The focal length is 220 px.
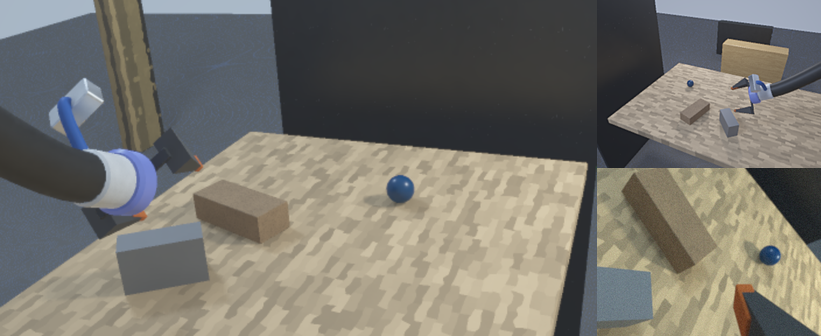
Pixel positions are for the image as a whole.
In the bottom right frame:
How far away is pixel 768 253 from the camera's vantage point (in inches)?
17.84

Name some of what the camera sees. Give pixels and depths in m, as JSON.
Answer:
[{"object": "box", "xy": [669, 217], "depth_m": 0.287}, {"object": "ball", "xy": [769, 255], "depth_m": 0.452}]

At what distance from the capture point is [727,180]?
1.683 feet

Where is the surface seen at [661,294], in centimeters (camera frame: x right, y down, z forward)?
(-6.3, 5.7, 28.6)

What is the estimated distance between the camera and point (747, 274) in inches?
17.05

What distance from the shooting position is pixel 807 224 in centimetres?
81.6

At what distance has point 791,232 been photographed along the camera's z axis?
2.118ft

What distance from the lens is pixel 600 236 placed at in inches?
10.17

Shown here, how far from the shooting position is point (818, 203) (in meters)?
0.756

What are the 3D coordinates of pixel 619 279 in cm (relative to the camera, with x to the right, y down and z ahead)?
(-8.0, 2.4, 19.0)

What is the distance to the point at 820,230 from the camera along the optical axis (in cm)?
81.3
